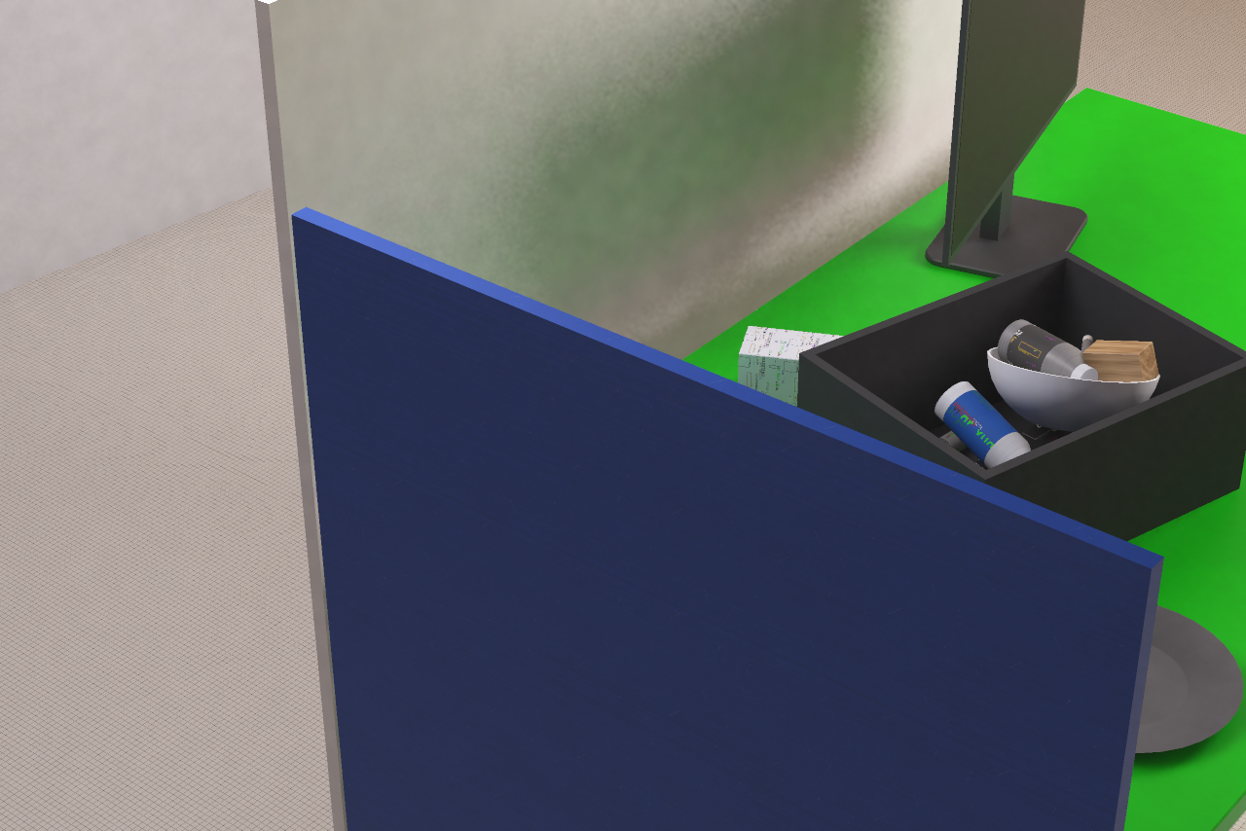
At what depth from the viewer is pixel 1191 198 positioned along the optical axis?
324.9cm

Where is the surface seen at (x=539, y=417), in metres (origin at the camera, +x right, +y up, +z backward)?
(-0.076, -0.002, -2.161)

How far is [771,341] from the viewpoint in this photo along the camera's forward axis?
2.79 m

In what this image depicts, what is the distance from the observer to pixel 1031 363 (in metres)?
2.62

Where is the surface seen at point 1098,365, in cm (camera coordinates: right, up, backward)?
(52.3, 5.5, -260.1)

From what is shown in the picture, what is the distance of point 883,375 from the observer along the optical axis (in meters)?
2.66

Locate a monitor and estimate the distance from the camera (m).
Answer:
[1000,130], 2.961 m

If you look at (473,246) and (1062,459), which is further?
(473,246)

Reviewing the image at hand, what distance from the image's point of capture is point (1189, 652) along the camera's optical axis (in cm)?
239.7

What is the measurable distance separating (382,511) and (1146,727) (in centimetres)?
78.4

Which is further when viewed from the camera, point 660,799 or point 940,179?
point 940,179

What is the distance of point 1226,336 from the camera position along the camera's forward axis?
293.9 centimetres

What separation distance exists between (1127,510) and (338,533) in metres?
0.84

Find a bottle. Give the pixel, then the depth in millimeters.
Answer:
[979,425], 2544 millimeters

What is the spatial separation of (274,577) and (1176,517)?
75.48 inches

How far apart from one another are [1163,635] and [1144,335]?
418mm

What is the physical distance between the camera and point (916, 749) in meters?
2.03

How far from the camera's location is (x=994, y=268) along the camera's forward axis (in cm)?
306.6

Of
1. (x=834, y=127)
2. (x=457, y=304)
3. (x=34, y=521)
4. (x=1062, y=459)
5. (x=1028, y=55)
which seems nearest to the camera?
(x=457, y=304)
